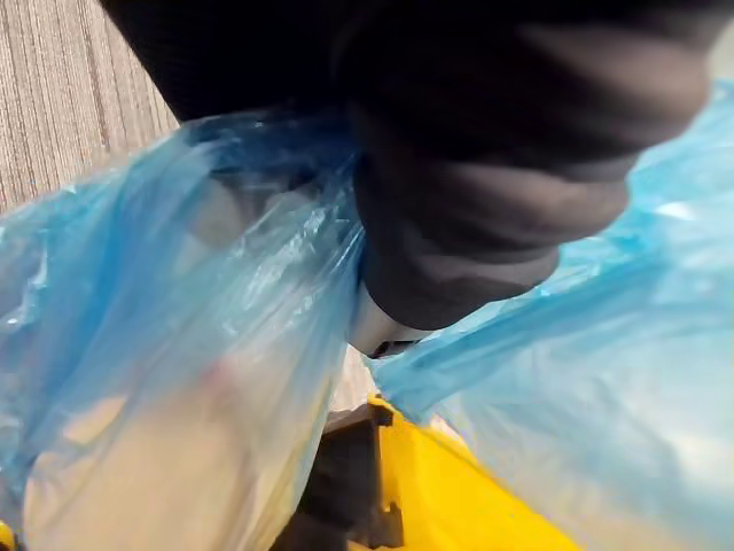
Guess how far the surface at (116,101) is from the lens.
That's 48.6 cm.
At what distance from the camera does the surface at (461,202) appear?
Roughly 8.0 cm.
Work out whether the surface at (624,121) or the surface at (64,114) is the more distant one.
It's the surface at (64,114).
Find the distance between the surface at (439,253) and the surface at (116,101).
Close to 59.8 cm.
Can you tell how far the surface at (126,93) is from the camera?
Approximately 49.6 cm.
Looking at this photo, what's the depth of the surface at (55,62)?
I'd say 43.7 cm.
What depth does the camera see the surface at (439,253) at?
9.9 cm.
